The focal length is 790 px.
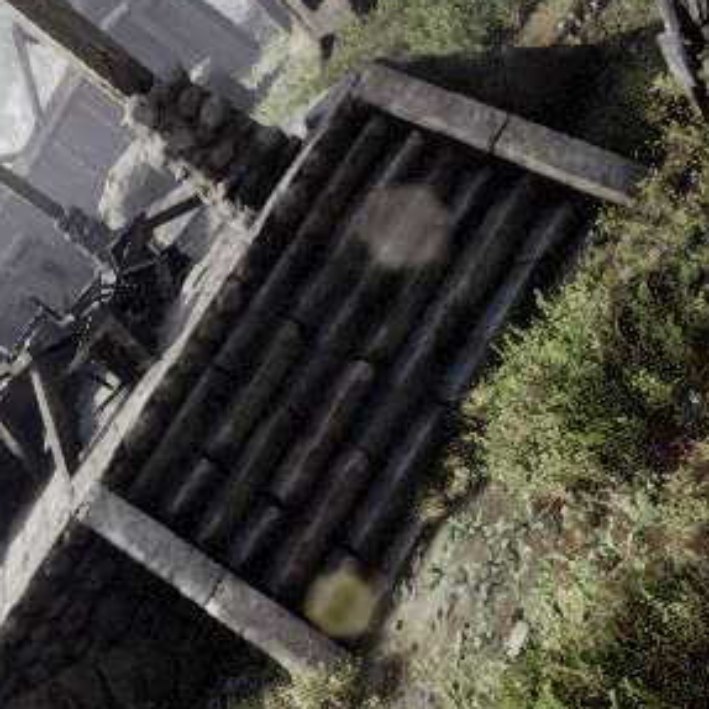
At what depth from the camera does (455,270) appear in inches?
222

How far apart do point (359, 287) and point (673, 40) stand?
7.84 ft

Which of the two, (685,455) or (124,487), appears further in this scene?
(124,487)

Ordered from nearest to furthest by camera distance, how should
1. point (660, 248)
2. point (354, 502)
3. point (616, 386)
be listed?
point (616, 386)
point (660, 248)
point (354, 502)

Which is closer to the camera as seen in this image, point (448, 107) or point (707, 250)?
point (707, 250)

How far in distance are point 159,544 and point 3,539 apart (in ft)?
11.8

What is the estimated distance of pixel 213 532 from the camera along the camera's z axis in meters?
5.24

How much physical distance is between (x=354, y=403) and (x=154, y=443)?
59.5 inches

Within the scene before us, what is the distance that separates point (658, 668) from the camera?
285cm

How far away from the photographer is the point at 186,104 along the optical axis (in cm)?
641

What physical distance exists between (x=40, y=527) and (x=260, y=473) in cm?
257

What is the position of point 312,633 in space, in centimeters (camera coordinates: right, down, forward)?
(-26, 176, 477)

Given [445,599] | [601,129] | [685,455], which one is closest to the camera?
[685,455]

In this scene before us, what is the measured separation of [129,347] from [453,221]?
116 inches

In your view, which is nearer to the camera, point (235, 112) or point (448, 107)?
point (448, 107)

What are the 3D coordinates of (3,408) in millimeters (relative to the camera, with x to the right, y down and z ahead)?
(-3515, 586, 7969)

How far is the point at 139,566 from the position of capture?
18.7 ft

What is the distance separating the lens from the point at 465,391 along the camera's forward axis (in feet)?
17.1

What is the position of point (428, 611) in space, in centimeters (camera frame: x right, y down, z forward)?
(43, 150, 443)

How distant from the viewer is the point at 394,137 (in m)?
6.13

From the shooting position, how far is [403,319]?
5.56m

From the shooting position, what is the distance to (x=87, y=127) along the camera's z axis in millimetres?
34526

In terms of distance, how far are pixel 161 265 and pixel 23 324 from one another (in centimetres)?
1946
